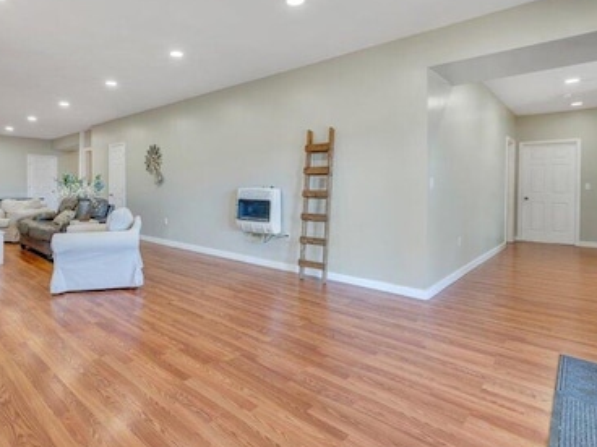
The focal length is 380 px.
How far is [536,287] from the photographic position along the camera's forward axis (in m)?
4.83

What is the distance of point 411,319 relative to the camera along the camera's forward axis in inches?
137

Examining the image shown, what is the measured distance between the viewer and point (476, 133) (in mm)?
5614

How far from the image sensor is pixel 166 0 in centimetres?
278

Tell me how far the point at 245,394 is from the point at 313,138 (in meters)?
3.27

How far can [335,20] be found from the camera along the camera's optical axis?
3363mm

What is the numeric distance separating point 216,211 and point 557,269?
479 cm

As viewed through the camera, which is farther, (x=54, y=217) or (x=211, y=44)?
(x=54, y=217)

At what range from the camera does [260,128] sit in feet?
16.9

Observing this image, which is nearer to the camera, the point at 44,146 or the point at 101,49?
the point at 101,49

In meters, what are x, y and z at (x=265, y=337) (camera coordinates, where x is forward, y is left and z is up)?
(2.88, 0.28, -0.84)

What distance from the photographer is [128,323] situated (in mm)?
2957

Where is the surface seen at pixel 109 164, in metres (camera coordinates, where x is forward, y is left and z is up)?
(7.82, 4.31, 1.35)

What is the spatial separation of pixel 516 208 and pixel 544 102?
2216mm

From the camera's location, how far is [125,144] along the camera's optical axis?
735 centimetres

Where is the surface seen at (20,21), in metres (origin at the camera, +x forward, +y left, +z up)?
(2.90, 2.54, 1.84)

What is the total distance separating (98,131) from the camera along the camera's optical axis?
8136 mm

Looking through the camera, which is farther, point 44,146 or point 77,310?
point 44,146

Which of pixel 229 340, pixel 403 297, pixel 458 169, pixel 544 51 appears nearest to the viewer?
pixel 229 340

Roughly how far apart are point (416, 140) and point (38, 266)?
4916 millimetres

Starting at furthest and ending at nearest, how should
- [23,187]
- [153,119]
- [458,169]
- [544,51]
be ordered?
[23,187], [153,119], [458,169], [544,51]

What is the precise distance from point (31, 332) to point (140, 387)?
4.06 ft

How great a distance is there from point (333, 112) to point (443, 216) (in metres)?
1.68
